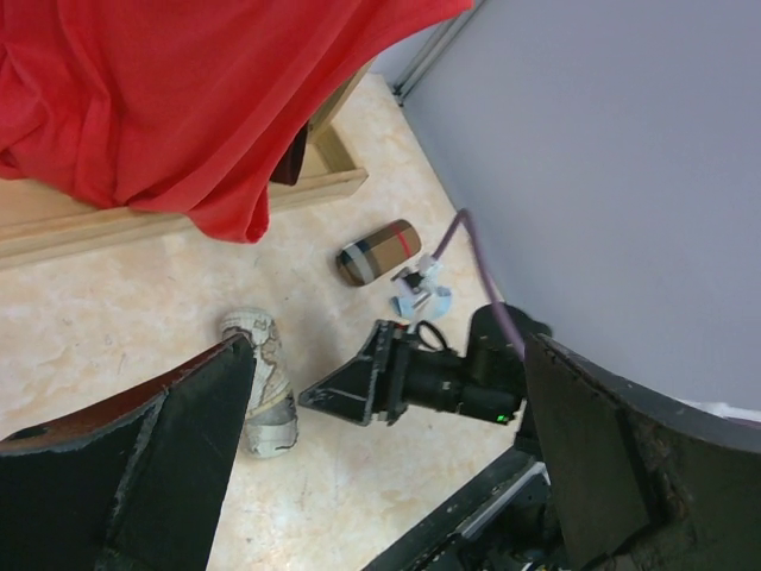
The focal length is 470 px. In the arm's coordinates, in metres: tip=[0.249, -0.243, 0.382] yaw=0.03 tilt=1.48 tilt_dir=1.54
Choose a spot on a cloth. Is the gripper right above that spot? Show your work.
Cloth: at (168, 106)
Going straight down, the gripper lands at: (166, 503)
Offset right in the image ≈ -0.104 m
Offset up in the image ≈ 0.272 m
Image right, in the arm's axes = (cos(yaw), sin(yaw)) = (cos(0.03), sin(0.03)) = (1.000, 0.030)
Image up, in the arm's axes = (-sin(yaw), cos(yaw)) = (-0.030, 1.000)
Move = offset right × image right + offset up × image up = -0.104 × (1.000, 0.030) + 0.272 × (-0.030, 1.000) = (-0.112, 0.269) m
New position = tip + move = (0.249, -0.243) + (-0.112, 0.269) = (0.137, 0.026) m
Length of the move = √((-0.112)² + 0.269²) = 0.291 m
Lined up (within 0.02 m)? 0.291 ≥ 0.02, so no
